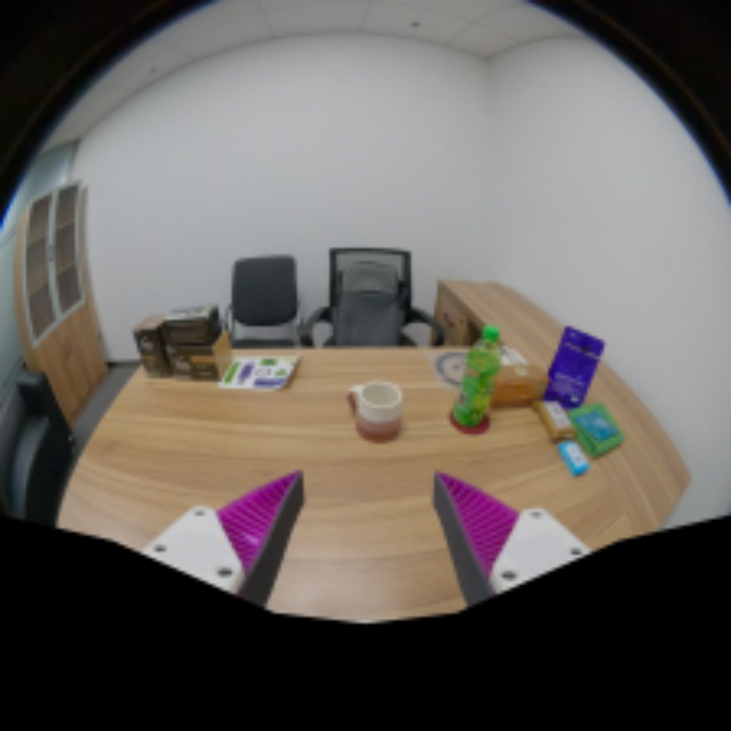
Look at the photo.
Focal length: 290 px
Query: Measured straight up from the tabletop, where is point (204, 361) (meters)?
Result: 0.061 meters
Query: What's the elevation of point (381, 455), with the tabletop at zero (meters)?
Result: 0.000 meters
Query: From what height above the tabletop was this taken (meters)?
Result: 0.382 meters
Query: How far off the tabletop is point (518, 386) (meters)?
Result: 0.063 meters
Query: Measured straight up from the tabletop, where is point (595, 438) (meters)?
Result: 0.030 meters
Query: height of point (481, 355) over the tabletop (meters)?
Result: 0.157 meters
